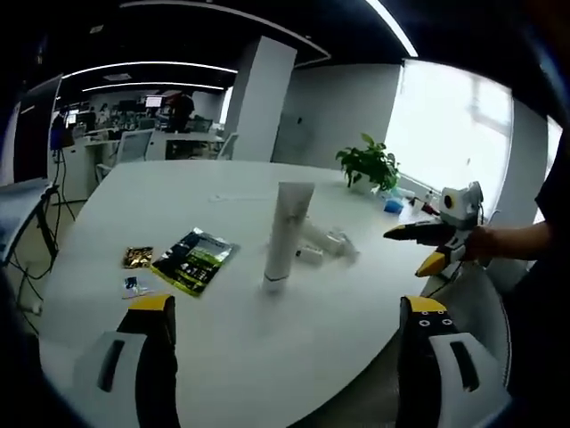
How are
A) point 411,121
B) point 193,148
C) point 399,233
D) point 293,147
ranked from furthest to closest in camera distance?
point 293,147, point 193,148, point 411,121, point 399,233

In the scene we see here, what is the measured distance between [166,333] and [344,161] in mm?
1194

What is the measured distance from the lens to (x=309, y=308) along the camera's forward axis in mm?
281

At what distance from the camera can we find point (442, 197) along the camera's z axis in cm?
25.1

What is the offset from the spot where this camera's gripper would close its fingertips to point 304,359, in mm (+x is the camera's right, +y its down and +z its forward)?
(23, 142, 69)

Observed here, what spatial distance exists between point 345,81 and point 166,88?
5.025m

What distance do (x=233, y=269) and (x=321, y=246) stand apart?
0.729 ft

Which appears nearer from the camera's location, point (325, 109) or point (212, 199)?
point (212, 199)

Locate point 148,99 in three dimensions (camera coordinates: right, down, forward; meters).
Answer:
(-3.669, -2.981, 3.199)

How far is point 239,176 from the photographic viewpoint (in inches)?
33.13

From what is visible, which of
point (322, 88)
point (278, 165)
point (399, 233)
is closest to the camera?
point (399, 233)

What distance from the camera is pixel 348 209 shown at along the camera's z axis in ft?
2.510

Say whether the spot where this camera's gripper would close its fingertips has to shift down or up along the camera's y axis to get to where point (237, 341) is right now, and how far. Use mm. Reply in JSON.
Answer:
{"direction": "down", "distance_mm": 118}

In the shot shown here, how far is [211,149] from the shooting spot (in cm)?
301.7

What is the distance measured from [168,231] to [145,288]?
174 mm

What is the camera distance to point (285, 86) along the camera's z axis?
2723 mm

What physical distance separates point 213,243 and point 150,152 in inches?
82.43

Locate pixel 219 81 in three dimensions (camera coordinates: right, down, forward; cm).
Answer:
(-217.3, -414.8, 457.6)

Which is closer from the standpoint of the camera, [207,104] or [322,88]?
[322,88]

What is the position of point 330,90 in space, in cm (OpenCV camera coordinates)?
(76.2, -221.4, 281.4)

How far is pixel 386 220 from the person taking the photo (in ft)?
2.480

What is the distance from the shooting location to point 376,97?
87.37 inches

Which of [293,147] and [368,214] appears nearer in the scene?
[368,214]

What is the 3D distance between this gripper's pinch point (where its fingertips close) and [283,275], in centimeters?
16.8

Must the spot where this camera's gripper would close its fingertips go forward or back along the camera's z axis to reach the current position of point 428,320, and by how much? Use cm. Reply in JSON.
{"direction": "back", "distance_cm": 6.3}

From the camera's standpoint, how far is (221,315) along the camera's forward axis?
0.232m

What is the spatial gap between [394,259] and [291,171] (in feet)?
2.823
